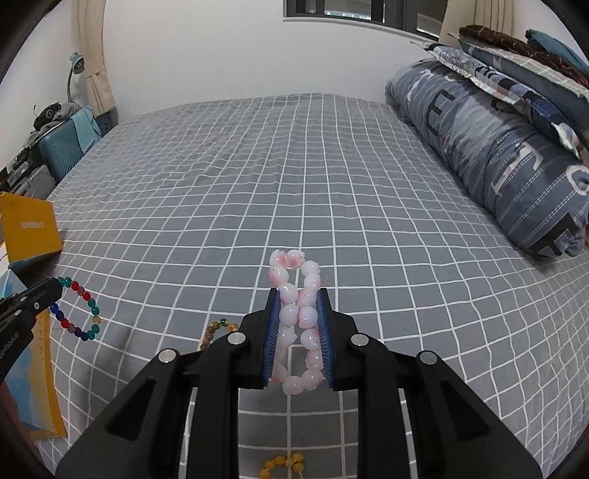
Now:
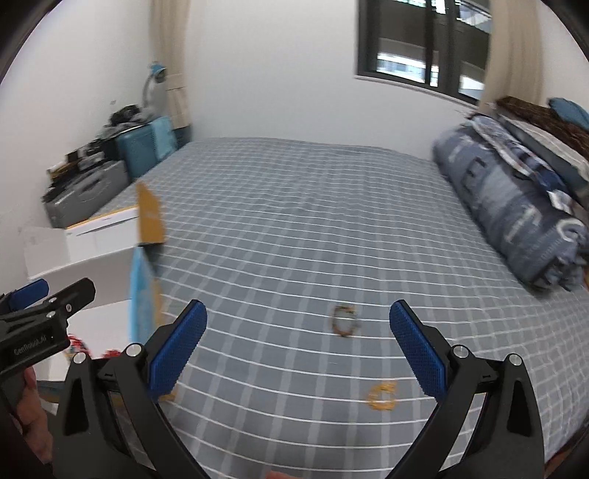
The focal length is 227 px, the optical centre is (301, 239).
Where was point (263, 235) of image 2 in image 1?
[148, 220]
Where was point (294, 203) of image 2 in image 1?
[199, 171]
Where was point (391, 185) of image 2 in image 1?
[332, 132]
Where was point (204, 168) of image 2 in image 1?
[120, 151]
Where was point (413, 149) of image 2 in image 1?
[363, 94]
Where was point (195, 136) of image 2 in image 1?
[120, 119]
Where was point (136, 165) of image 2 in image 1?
[61, 165]
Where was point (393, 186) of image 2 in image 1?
[334, 133]
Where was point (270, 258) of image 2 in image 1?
[145, 251]
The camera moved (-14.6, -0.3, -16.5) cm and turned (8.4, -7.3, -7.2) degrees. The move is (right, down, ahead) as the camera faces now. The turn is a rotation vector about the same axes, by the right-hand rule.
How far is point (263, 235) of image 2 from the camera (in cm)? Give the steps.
Same point in image 1: (148, 220)
Lens distortion: too large to triangulate
Estimated depth ≈ 56.9 cm
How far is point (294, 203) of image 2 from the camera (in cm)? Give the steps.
Same point in image 1: (199, 171)
Lens distortion: too large to triangulate
Estimated depth ≈ 71.3 cm
